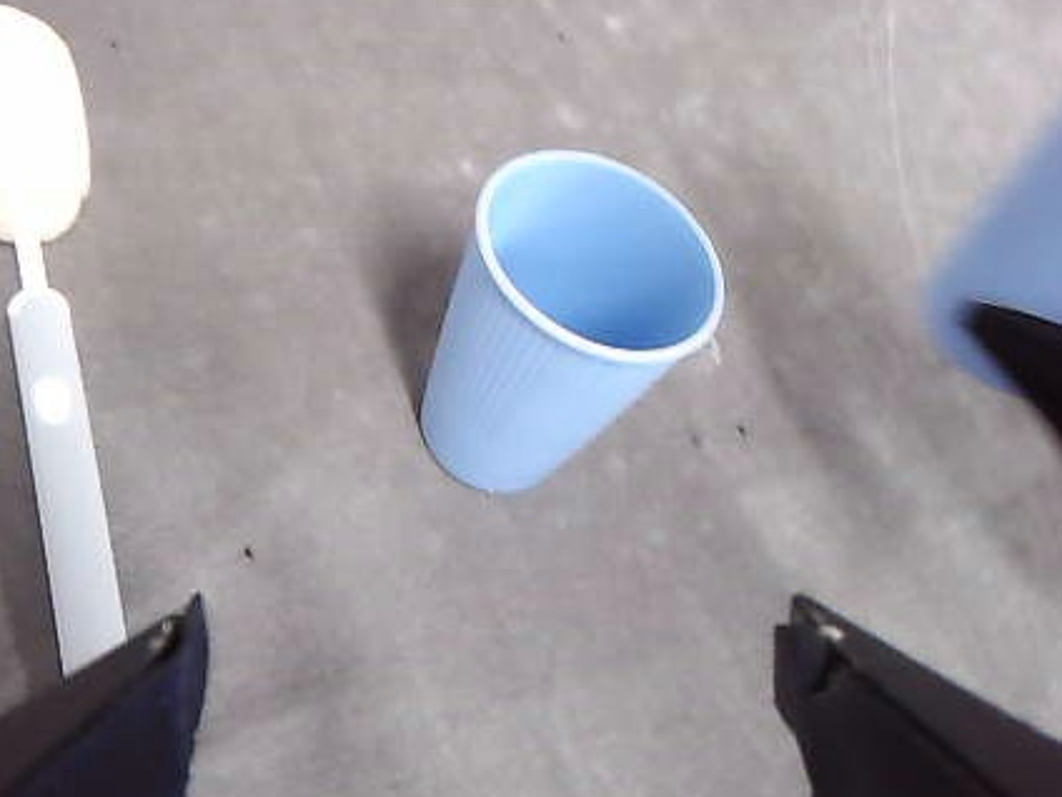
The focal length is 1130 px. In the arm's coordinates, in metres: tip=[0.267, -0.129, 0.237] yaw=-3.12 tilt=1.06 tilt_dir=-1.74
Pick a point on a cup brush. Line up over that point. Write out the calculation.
Cup brush: pixel (36, 384)
Where the gripper would land: below the image
Gap right in the image ≈ -0.087 m
Gap up in the image ≈ 0.169 m
Image right, in the arm's axes = (cos(yaw), sin(yaw)) = (cos(-3.12), sin(-3.12)) = (-1.000, -0.022)
Image up, in the arm's axes = (-sin(yaw), cos(yaw)) = (0.022, -1.000)
Move = gap right × image right + gap up × image up = -0.087 × (-1.000, -0.022) + 0.169 × (0.022, -1.000) = (0.091, -0.167) m
Target = tip + move = (0.267, -0.129) + (0.091, -0.167) = (0.358, -0.296) m
Distance to move = √(0.091² + (-0.167)²) = 0.190 m
Lined up to begin with (within 0.02 m)? 0.190 ≥ 0.02, so no
